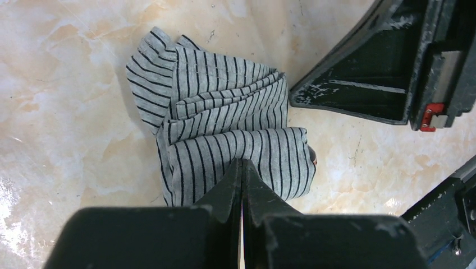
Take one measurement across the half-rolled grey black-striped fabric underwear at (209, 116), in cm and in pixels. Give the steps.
True size: about 9.9 cm
Opposite edges: (154, 134), (287, 93)
Size in the image = sqrt((287 - 154)^2 + (134 - 93)^2) = 139 px
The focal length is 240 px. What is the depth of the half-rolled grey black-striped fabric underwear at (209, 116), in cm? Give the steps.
Depth = focal length * true size / size in the image = 240 * 9.9 / 139 = 17.1 cm
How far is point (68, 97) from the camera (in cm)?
13.6
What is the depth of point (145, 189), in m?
0.155
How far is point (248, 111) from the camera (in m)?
0.166
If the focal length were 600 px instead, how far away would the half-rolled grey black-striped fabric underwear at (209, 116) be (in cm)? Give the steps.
Depth = focal length * true size / size in the image = 600 * 9.9 / 139 = 42.7 cm
